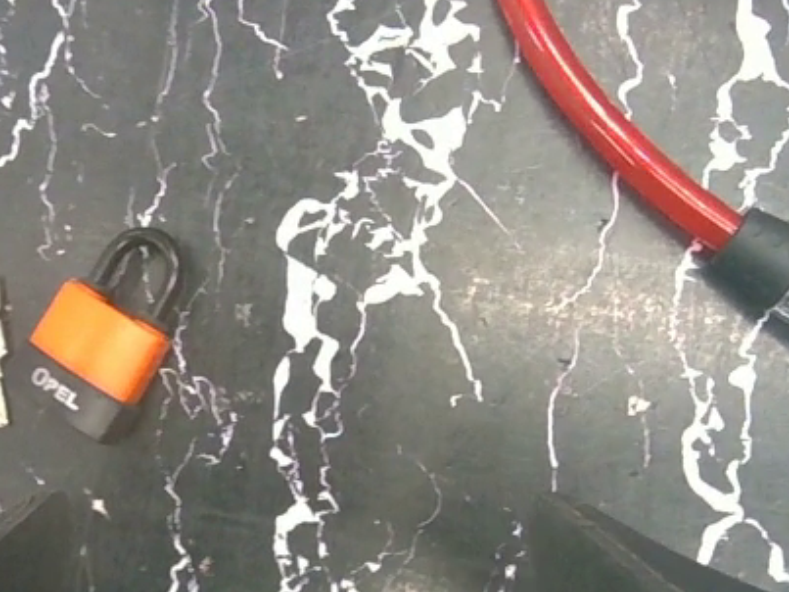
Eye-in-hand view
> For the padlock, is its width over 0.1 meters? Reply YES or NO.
NO
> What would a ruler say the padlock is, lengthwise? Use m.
roughly 0.073 meters
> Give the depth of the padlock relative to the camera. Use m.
roughly 0.285 meters
